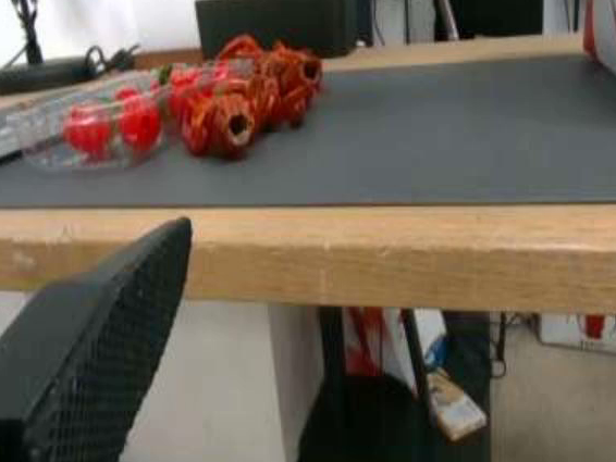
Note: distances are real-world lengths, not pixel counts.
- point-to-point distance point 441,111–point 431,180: 14.0 cm.
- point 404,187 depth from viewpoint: 24.7 cm.
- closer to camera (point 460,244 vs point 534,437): Point 460,244.
